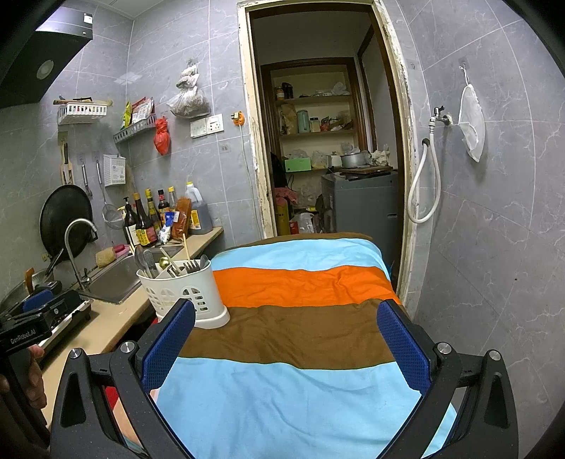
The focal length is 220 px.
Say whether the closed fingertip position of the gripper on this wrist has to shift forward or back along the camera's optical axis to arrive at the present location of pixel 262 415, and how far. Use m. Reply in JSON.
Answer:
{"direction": "forward", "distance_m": 0.078}

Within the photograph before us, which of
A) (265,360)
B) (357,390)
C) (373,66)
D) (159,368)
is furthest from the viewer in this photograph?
(373,66)

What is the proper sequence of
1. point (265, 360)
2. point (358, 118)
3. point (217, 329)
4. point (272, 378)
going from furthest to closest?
point (358, 118)
point (217, 329)
point (265, 360)
point (272, 378)

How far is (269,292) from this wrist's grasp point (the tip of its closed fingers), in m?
0.37

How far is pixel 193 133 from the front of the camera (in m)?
0.89

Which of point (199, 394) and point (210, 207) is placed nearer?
point (199, 394)

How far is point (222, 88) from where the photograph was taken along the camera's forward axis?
0.81 metres

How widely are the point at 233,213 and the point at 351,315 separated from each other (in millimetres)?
790

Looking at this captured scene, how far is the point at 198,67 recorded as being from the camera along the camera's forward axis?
76.1cm

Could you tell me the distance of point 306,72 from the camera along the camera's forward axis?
70.61 inches

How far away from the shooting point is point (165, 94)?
821 millimetres

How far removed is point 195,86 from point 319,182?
1.58m

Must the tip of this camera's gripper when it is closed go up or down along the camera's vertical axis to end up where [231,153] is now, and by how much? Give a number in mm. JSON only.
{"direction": "up", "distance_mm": 423}

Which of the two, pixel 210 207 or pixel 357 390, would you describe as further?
pixel 210 207

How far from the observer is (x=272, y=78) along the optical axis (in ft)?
5.88

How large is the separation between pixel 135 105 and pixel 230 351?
1285 mm

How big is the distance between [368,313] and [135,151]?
131.6 centimetres

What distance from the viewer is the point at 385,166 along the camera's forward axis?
1.37 m

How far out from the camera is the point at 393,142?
4.353 feet

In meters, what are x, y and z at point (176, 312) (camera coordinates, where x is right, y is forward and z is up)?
(-0.053, 0.093, -0.036)

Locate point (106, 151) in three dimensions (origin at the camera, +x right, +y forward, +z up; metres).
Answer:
(-0.925, 0.782, 0.453)

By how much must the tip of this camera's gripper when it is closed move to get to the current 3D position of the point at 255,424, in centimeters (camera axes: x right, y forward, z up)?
(-3.6, 6.5, -19.5)

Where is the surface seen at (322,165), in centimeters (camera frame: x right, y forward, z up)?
(38.2, 206.7, 72.2)

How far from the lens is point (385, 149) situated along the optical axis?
151.4 cm

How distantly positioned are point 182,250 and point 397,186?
1.29 meters

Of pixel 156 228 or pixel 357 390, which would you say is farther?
pixel 156 228

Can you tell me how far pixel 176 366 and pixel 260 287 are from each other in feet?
0.89
